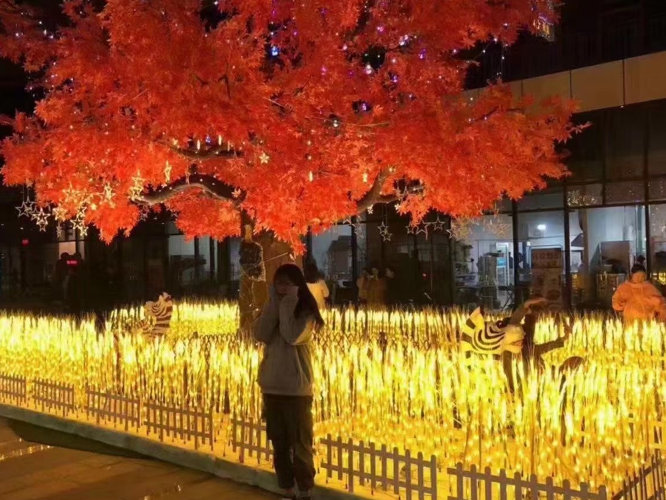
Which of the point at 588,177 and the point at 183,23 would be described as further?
the point at 588,177

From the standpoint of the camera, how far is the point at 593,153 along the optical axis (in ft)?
54.5

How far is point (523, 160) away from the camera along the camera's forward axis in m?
9.73

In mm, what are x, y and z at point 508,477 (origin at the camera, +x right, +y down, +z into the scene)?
(1122, 1454, 4495)

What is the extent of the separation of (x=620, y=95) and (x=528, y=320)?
11186 mm

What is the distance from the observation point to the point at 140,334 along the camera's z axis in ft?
33.4

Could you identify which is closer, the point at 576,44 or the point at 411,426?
the point at 411,426

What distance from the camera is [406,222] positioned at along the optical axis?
65.0 feet

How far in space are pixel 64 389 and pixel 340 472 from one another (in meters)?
3.84

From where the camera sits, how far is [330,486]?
5.13 meters

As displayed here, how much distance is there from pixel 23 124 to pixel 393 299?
1222 cm

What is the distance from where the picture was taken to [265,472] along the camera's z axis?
5.52 metres

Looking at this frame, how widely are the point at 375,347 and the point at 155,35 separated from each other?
436 centimetres

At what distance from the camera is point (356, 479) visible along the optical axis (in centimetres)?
526

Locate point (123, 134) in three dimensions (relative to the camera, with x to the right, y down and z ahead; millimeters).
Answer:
(-2694, -1482, 8888)

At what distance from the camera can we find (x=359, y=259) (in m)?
20.8

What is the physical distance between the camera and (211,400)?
673 cm

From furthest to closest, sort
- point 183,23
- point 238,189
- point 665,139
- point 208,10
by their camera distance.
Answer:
1. point 208,10
2. point 665,139
3. point 238,189
4. point 183,23

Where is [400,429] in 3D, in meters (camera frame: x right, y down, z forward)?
(0.55, 1.47, 5.72)

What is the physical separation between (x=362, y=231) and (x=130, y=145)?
12293mm

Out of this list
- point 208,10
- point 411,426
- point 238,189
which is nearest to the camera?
point 411,426

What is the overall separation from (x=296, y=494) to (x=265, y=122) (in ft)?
16.3

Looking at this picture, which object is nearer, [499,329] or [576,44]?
[499,329]
